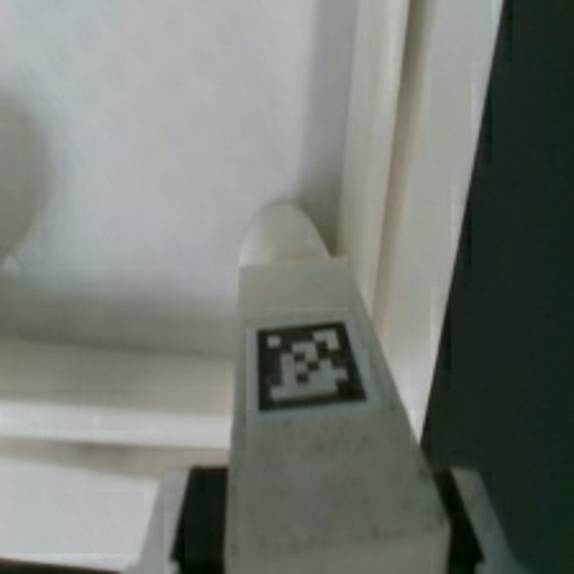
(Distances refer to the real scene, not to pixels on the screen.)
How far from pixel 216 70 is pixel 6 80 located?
6.3 cm

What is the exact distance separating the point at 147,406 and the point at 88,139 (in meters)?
0.051

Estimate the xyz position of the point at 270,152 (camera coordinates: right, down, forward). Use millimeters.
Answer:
(-7, -25, 137)

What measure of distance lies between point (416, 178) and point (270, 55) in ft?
0.169

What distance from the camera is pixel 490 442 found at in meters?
0.177

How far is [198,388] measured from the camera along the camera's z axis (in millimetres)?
132

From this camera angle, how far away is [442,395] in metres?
0.169

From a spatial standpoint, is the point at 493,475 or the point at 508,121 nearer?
the point at 508,121

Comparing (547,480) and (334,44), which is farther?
(547,480)

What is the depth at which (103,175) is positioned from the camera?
0.131 meters

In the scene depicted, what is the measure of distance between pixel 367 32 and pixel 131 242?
0.281 ft

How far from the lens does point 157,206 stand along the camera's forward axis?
0.135 meters

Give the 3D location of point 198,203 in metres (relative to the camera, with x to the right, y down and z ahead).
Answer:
(-0.031, -0.015, 0.137)

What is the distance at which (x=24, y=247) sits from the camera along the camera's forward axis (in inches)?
5.17

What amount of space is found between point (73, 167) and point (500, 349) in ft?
0.544

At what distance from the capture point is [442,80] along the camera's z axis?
0.116 metres

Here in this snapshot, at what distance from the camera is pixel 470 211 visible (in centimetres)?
15.5

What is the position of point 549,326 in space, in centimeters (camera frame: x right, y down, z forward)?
(10.9, 1.0, 17.1)

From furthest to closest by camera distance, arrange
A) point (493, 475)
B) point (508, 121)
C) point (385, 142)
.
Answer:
point (493, 475) > point (508, 121) > point (385, 142)

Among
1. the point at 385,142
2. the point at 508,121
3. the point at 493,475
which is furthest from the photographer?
the point at 493,475

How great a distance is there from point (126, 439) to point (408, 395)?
0.088 meters

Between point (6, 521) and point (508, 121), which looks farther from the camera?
point (508, 121)

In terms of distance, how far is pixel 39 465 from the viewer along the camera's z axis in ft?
0.393
